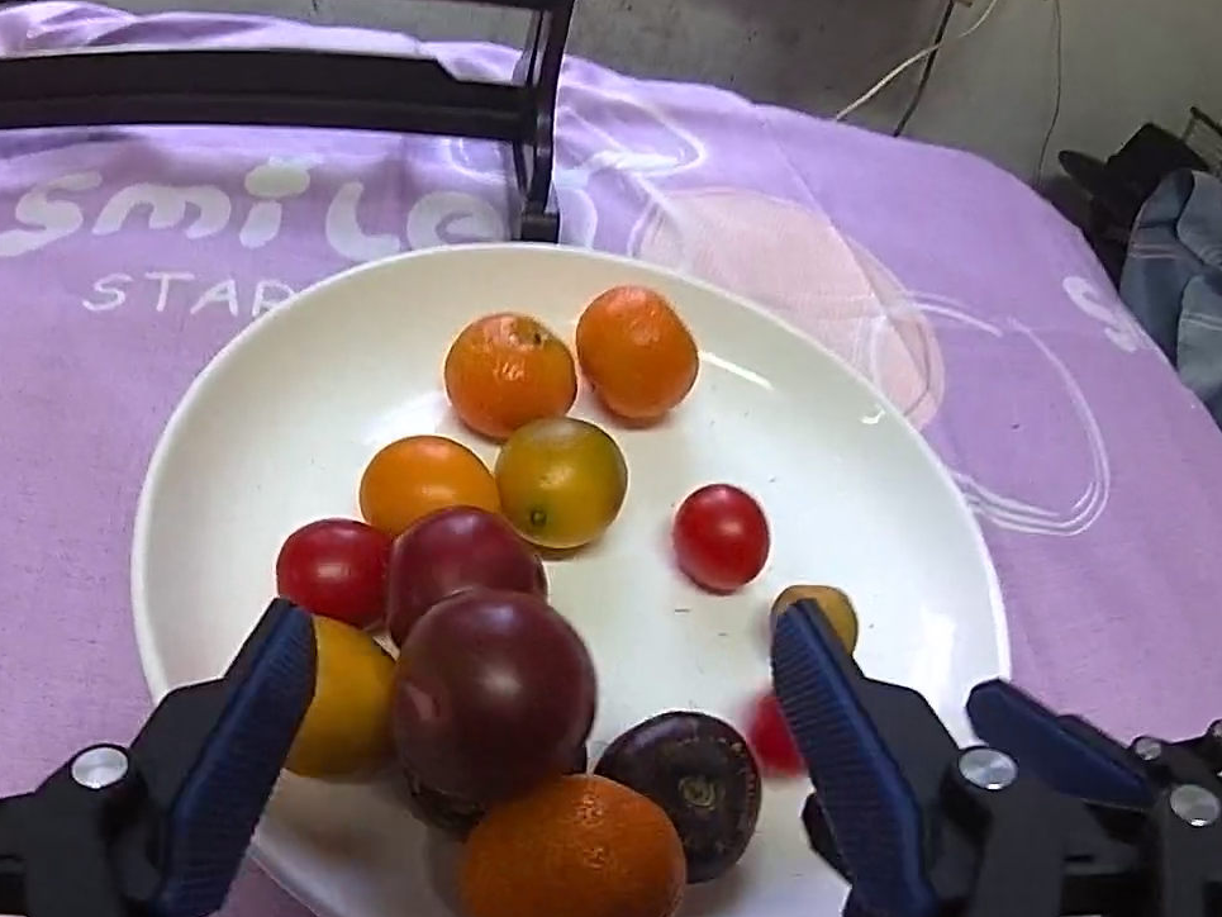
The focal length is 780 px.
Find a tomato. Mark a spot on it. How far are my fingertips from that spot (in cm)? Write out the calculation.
Where the fingertips would meet: at (540, 619), depth ≈ 13.1 cm
Tomato: at (718, 528), depth ≈ 21.8 cm
Forward = object depth − fingertip depth = 21.8 − 13.1 = 8.7 cm
Right of the fingertips ≈ 5.1 cm
Down from the fingertips ≈ -0.3 cm
Total distance = √(forward² + right² + down²) = √(8.7² + 5.1² + (-0.3)²) = 10.1 cm
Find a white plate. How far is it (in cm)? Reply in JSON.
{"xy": [275, 431], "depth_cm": 22.8}
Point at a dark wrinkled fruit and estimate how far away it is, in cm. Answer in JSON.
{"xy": [690, 763], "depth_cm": 16.5}
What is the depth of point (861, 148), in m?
0.48
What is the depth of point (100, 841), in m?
0.06
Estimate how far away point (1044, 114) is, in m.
1.00
